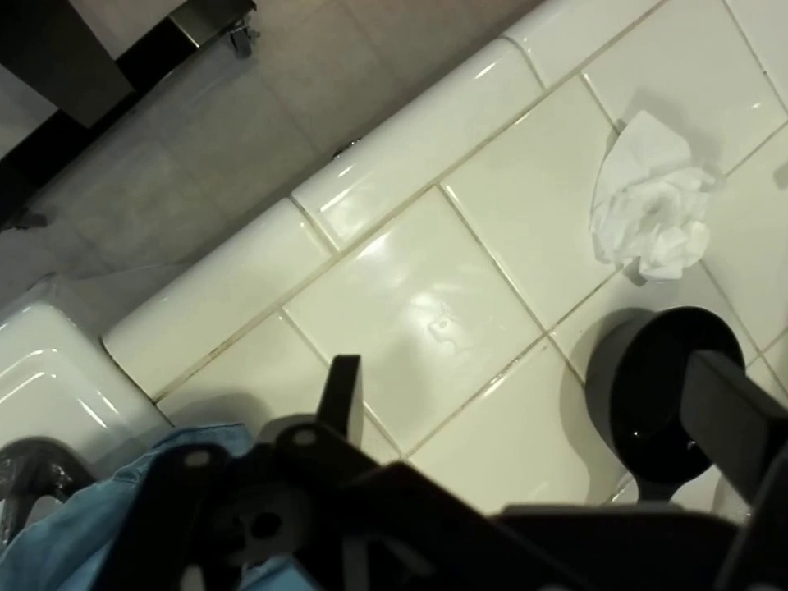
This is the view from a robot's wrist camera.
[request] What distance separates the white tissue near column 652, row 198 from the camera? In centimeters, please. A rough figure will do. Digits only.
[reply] 36
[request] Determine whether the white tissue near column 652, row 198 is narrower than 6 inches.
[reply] yes
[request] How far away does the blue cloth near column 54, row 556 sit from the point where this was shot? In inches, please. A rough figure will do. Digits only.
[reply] 10
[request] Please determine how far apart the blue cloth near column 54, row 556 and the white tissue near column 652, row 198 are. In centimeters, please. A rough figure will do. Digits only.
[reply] 36
